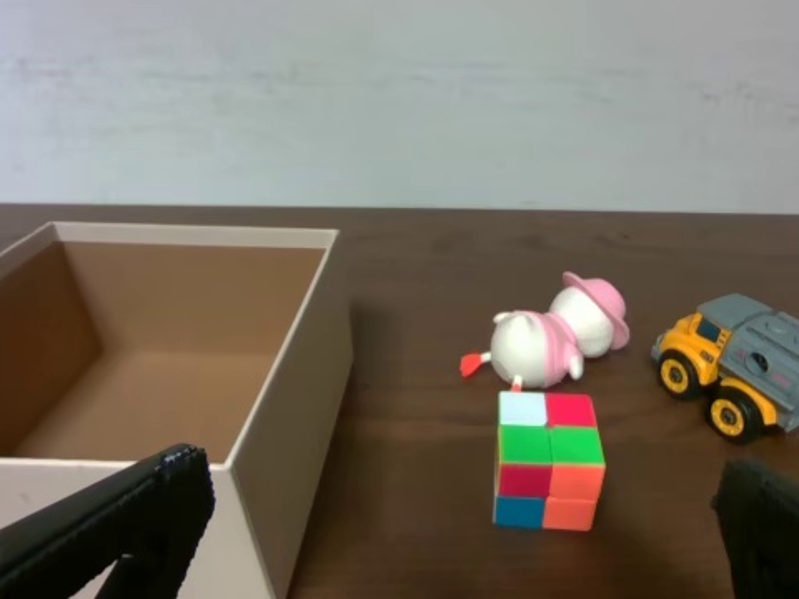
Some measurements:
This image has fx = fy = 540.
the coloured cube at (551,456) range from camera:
25.5 centimetres.
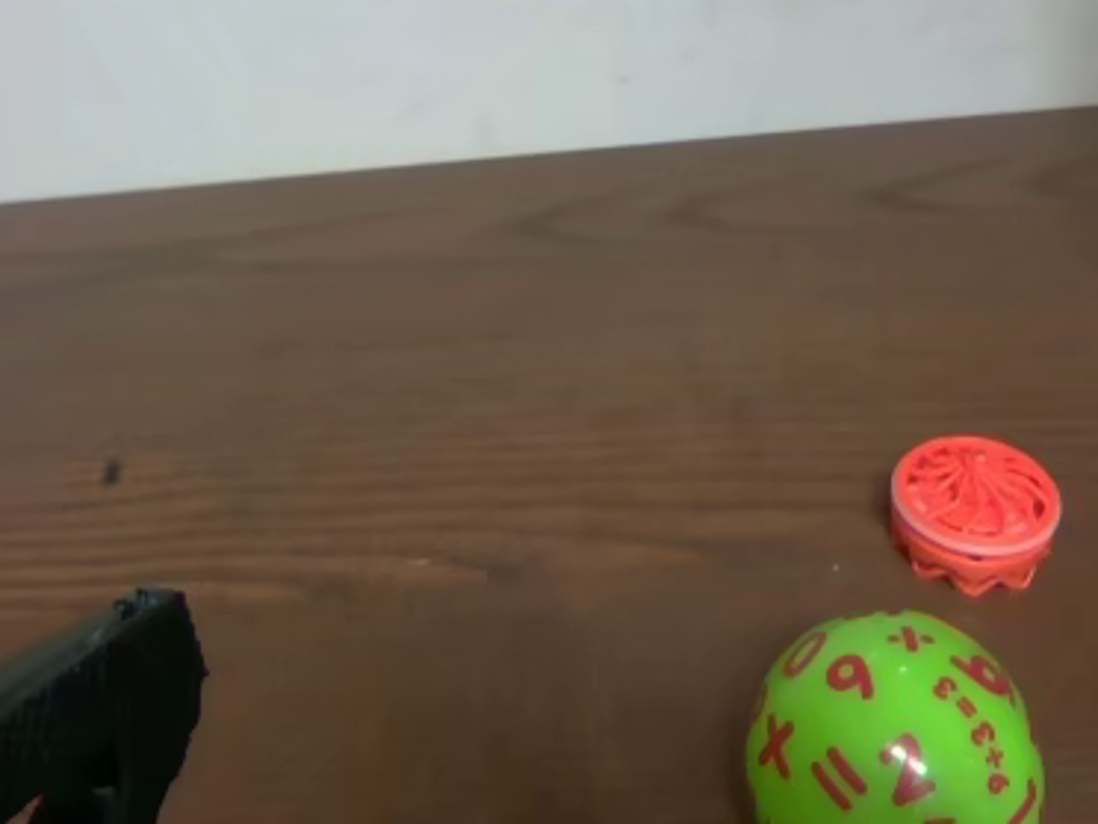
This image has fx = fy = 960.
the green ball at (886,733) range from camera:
19.6 centimetres.
